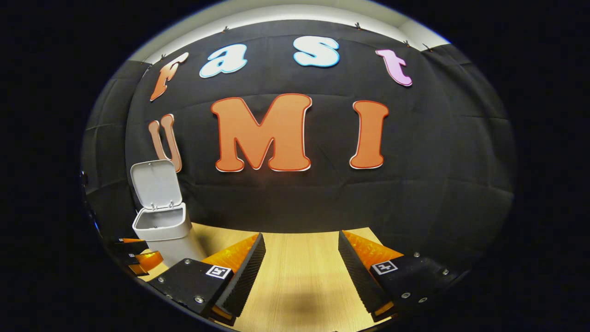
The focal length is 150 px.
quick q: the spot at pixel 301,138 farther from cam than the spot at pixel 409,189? no
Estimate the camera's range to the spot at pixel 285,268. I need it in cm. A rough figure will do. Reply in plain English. 34 cm.
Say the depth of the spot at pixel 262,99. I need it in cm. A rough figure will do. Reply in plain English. I'd estimate 26 cm.
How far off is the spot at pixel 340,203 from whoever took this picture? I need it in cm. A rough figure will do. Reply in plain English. Maybe 35 cm.
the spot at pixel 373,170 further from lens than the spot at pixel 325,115 yes
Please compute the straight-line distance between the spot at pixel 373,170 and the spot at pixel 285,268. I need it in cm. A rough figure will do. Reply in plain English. Looks like 40 cm.
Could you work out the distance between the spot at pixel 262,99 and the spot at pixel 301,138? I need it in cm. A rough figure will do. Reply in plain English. My estimate is 12 cm.
